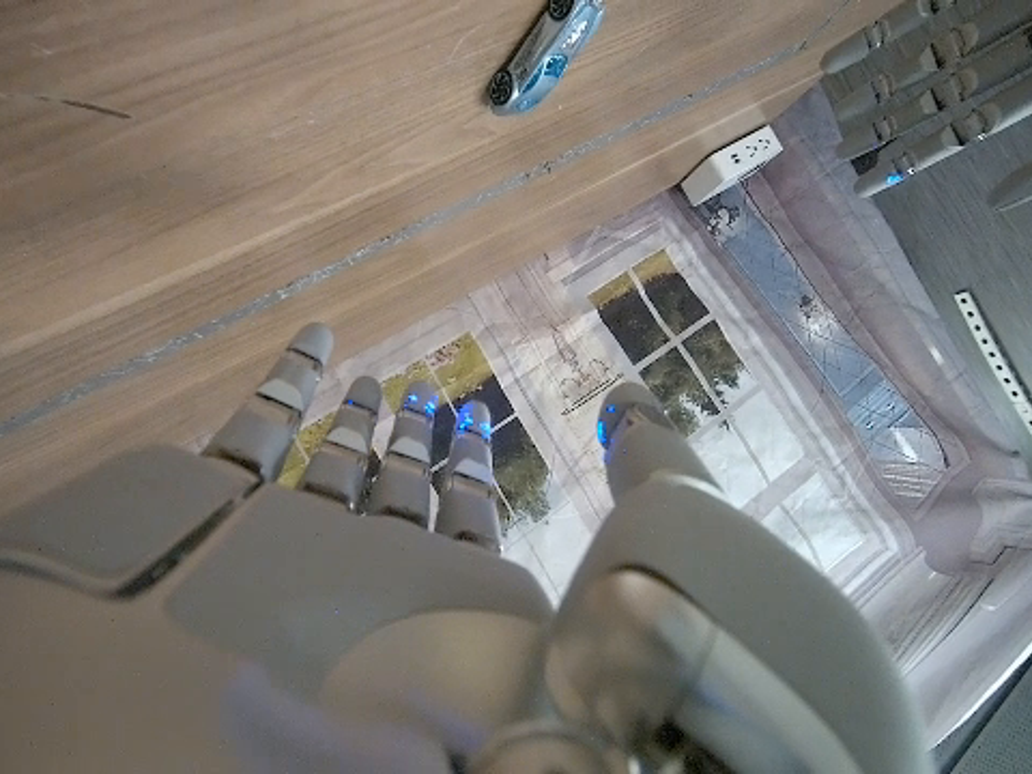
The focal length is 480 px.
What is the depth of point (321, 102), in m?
0.217
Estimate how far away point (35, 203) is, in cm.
18.3
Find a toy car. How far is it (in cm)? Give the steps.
Position in the image: (540, 50)
Opposite edges: (522, 38), (566, 70)
Span in pixels = sqrt((566 - 522)**2 + (70 - 38)**2) = 54 px
Actual span ~ 2.8 cm
Depth = focal length * actual span / span in pixels = 480 * 2.8 / 54 = 24.9 cm
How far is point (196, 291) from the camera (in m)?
0.295
